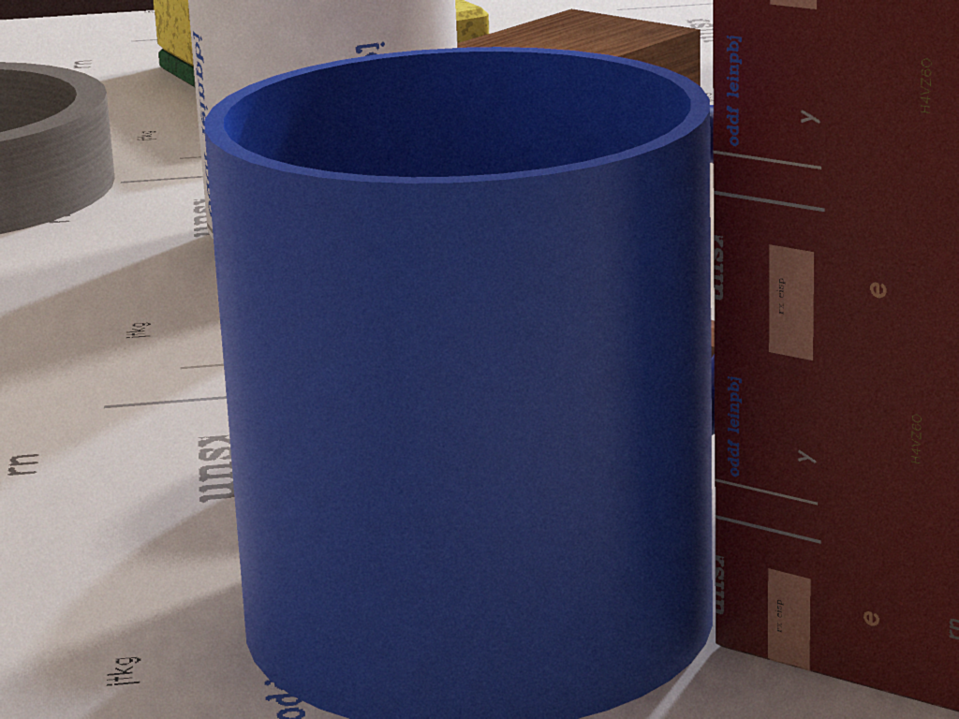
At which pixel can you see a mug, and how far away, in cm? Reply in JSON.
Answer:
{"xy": [468, 378], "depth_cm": 35.9}

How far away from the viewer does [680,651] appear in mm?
394

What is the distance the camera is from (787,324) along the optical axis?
1.228 feet

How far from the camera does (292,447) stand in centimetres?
37.4

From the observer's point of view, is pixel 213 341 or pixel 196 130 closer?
pixel 213 341

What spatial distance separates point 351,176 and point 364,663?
0.078 m

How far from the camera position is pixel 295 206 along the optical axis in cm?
35.7

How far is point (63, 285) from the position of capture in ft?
1.922

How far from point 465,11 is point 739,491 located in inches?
13.59

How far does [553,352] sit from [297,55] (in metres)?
0.218

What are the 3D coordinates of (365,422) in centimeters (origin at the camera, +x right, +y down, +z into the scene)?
(-1.7, 0.9, 36.4)

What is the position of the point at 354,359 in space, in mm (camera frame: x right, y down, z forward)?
(-18, 0, 361)

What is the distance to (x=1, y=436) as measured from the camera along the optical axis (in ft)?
1.638

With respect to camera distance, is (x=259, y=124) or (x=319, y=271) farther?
(x=259, y=124)

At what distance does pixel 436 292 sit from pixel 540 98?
76mm

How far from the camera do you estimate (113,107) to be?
73.7 cm

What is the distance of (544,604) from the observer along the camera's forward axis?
374 mm

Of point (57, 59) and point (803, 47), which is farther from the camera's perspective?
point (57, 59)
